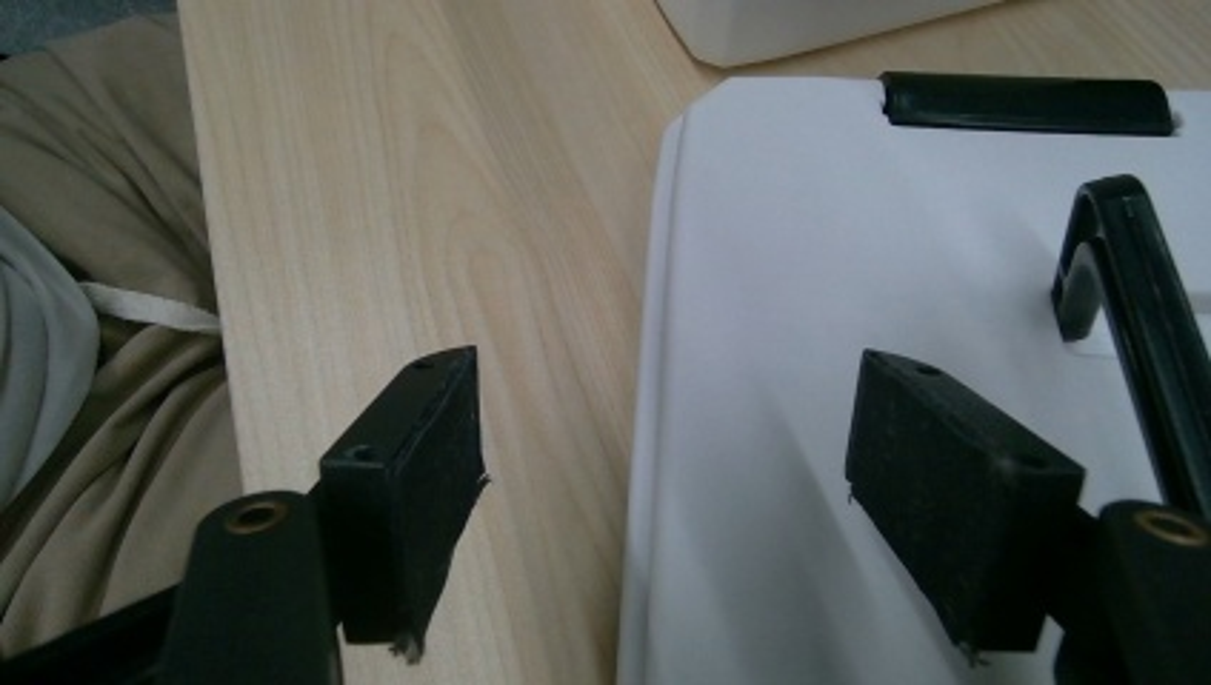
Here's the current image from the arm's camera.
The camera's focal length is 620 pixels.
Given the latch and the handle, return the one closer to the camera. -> the handle
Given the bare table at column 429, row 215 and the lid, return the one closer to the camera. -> the lid
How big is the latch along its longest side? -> 0.069 meters or so.
